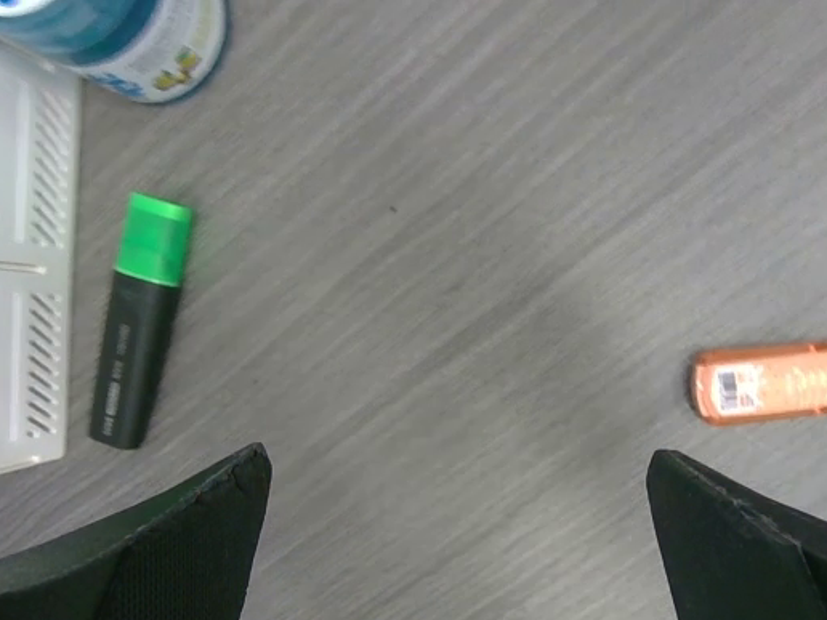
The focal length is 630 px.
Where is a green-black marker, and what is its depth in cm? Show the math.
Pixel: (154, 242)
Edges: (119, 448), (160, 201)
Apparent size = sqrt((160 - 119)**2 + (448 - 201)**2) = 250 px
Physical size ~ 10.3 cm
Distance from the camera = focal length * physical size / apparent size = 630 * 10.3 / 250 = 26.0 cm
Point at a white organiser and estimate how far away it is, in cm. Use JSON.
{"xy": [20, 98], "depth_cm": 23.7}
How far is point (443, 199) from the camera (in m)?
0.243
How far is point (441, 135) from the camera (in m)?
0.242
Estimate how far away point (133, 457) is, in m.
0.274
